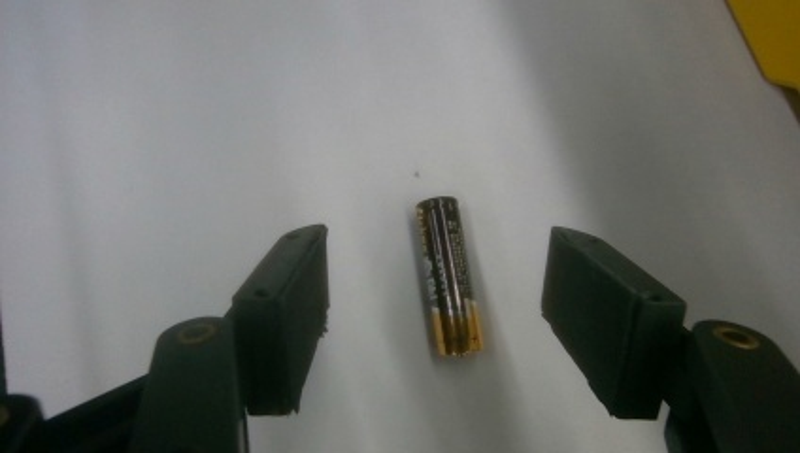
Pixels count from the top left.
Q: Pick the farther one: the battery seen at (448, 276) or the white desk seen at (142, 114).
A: white desk
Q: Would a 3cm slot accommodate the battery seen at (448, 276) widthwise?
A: yes
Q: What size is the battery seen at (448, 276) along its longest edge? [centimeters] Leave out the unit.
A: 5
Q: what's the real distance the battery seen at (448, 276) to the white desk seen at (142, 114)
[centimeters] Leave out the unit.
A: 12
